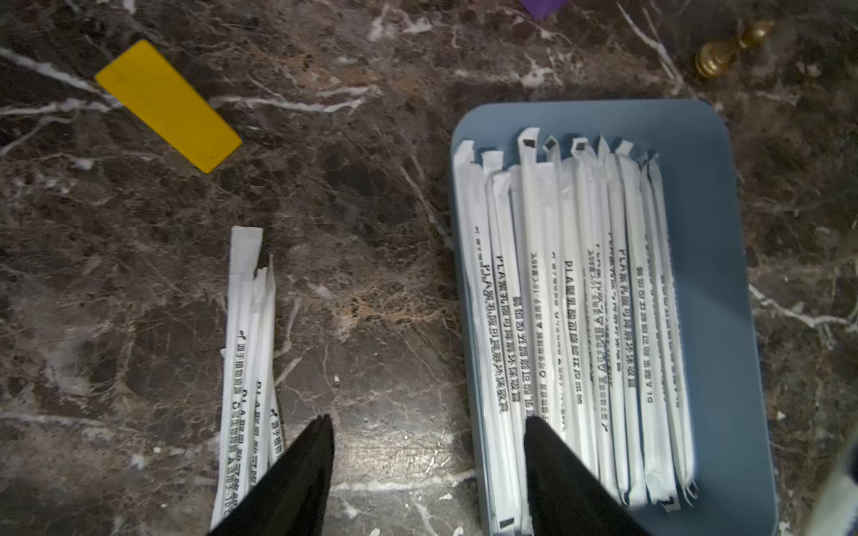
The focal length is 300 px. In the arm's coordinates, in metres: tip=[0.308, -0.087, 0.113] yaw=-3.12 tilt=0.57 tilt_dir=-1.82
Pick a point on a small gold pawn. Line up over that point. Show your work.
Small gold pawn: at (716, 56)
Going straight down, the gripper lands at: (395, 356)
Error right in the picture ~ 0.245 m
Error up in the picture ~ 0.206 m
Picture right, in the arm's axes = (cos(yaw), sin(yaw)) = (cos(-3.12), sin(-3.12)) = (-1.000, -0.022)
Picture up, in the arm's axes = (-sin(yaw), cos(yaw)) = (0.022, -1.000)
Move = error right * picture right + error up * picture up = 0.245 * (-1.000, -0.022) + 0.206 * (0.022, -1.000) = (-0.240, -0.211) m
Target = tip + move = (0.308, -0.087) + (-0.240, -0.211) = (0.068, -0.298) m
Distance to move = sqrt((-0.240)**2 + (-0.211)**2) = 0.320 m
Lined up before the move (within 0.02 m)? 0.320 >= 0.02, so no
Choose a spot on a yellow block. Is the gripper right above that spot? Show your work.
Yellow block: at (138, 79)
Going straight down, the gripper lands at: (395, 356)
Error right in the picture ~ -0.130 m
Error up in the picture ~ 0.138 m
Picture right, in the arm's axes = (cos(yaw), sin(yaw)) = (cos(-3.12), sin(-3.12)) = (-1.000, -0.022)
Picture up, in the arm's axes = (-sin(yaw), cos(yaw)) = (0.022, -1.000)
Move = error right * picture right + error up * picture up = -0.130 * (-1.000, -0.022) + 0.138 * (0.022, -1.000) = (0.133, -0.135) m
Target = tip + move = (0.308, -0.087) + (0.133, -0.135) = (0.441, -0.222) m
Distance to move = sqrt(0.133**2 + (-0.135)**2) = 0.190 m
Lined up (within 0.02 m)? 0.190 >= 0.02, so no
